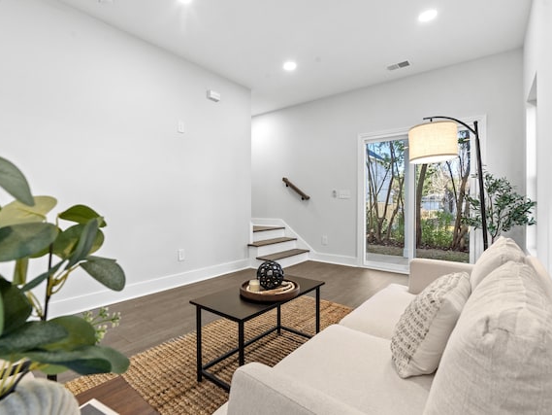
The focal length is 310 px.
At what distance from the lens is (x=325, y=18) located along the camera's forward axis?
300 cm

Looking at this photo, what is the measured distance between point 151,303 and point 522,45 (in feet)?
15.7

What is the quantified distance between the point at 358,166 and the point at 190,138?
8.12 feet

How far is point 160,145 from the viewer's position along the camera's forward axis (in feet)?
11.3

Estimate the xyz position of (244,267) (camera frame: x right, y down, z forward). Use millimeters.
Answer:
(-456, 876, 4551)

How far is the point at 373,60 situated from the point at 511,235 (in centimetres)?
258

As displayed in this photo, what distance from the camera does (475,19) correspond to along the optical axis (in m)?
3.06

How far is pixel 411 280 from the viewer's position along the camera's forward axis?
85.0 inches

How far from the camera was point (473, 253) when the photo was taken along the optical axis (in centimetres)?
389

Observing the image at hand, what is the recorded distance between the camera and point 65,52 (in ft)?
8.87

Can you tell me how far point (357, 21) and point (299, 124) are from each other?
7.93 feet

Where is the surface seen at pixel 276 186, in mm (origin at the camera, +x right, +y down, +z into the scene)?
(-5, -393, 5752)

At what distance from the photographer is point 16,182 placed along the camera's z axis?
0.36 metres

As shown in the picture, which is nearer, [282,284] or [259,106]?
[282,284]

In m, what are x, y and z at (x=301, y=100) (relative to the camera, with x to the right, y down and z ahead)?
(0.42, -1.78, 5.23)

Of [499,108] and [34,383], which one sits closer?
[34,383]

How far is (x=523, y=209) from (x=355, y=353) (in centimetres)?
264

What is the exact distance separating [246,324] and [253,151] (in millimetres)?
4101

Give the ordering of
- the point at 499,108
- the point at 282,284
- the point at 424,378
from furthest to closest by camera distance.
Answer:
the point at 499,108
the point at 282,284
the point at 424,378

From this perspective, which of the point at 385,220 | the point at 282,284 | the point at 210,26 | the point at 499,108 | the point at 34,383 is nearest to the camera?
the point at 34,383

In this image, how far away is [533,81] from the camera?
277cm

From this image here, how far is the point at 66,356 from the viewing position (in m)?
0.39

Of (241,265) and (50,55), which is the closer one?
(50,55)
